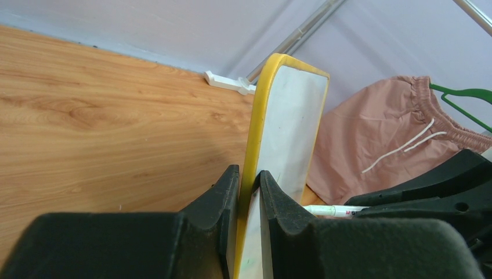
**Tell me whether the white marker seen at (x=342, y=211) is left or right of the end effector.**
right

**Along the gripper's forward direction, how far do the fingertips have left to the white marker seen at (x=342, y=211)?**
~10mm

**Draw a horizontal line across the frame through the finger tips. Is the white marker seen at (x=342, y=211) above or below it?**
below

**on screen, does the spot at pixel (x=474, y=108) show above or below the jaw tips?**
above

